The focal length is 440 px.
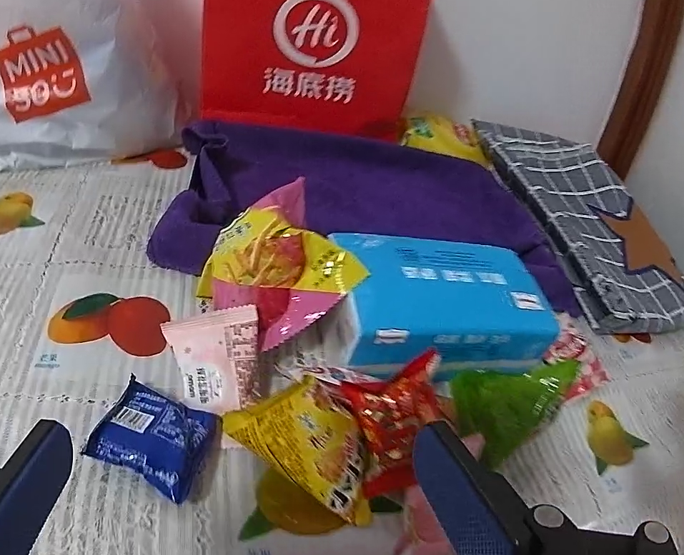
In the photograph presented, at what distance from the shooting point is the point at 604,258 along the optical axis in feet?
1.45

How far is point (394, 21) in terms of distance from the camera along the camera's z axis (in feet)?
1.30

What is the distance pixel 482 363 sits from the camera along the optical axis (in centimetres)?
27.7

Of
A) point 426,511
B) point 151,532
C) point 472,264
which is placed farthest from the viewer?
point 472,264

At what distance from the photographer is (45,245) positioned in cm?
28.9

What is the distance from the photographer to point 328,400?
0.621ft

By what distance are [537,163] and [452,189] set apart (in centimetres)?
16.8

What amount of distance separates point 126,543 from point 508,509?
0.17 meters

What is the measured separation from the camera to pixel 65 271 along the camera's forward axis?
274 mm

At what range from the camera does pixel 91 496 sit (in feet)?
0.55

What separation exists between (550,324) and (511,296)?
35 mm

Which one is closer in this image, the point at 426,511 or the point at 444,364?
the point at 426,511

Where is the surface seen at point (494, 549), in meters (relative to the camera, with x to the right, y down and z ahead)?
(0.032, 0.050, 0.070)

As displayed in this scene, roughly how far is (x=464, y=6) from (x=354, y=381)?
1.729ft

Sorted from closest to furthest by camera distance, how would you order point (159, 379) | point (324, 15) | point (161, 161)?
point (159, 379)
point (324, 15)
point (161, 161)

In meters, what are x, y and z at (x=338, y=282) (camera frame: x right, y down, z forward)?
(-0.002, 0.003, 0.248)

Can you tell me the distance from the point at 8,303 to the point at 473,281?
12.43 inches

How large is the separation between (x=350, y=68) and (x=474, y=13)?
243mm

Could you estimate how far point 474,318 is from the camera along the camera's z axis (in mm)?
255

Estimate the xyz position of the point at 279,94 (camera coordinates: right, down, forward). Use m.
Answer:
(-0.059, -0.195, 0.436)

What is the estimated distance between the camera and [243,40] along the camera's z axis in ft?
1.27

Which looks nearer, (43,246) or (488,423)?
(488,423)

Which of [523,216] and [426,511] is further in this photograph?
[523,216]
